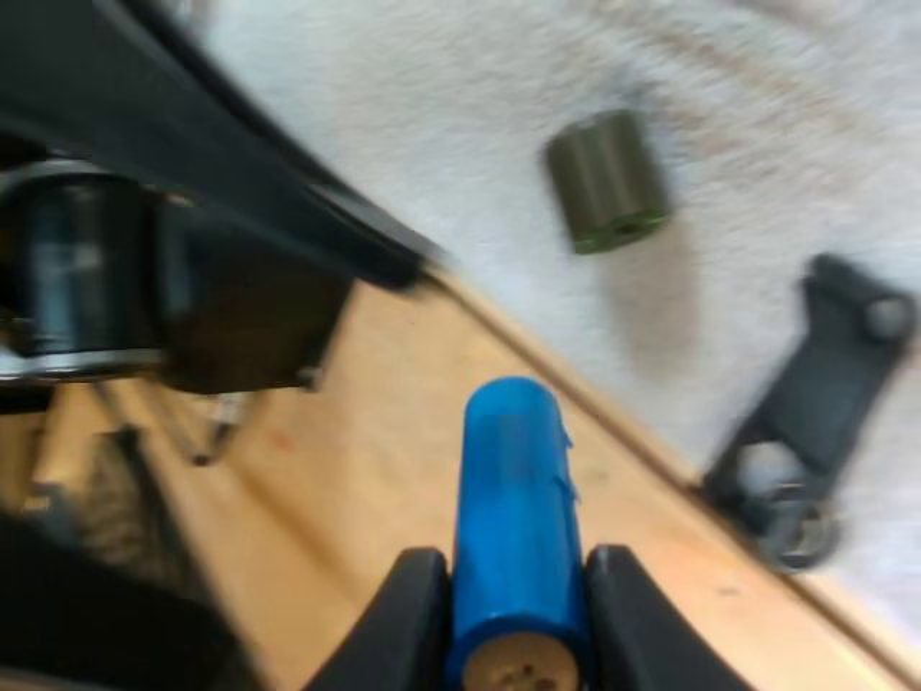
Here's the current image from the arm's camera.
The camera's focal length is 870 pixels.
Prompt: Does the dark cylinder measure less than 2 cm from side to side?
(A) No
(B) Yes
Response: A

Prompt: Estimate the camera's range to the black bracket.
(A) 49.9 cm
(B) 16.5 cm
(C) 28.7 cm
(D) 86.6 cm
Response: C

